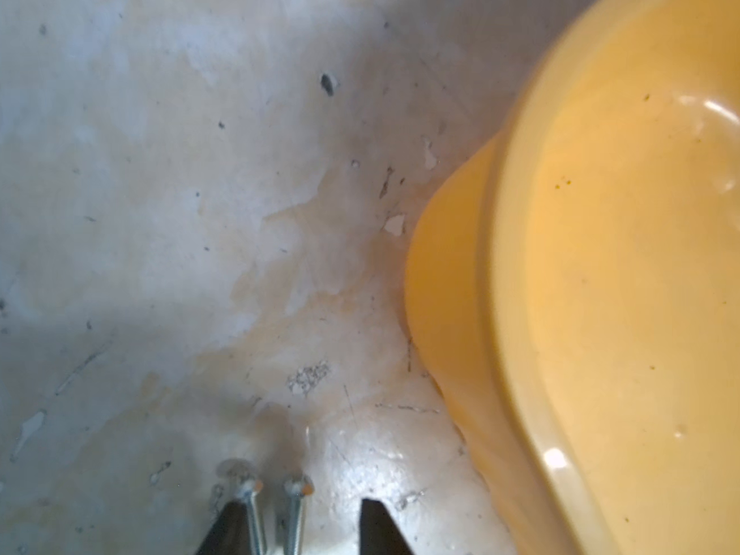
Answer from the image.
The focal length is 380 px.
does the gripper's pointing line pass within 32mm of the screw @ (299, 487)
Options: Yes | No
Yes
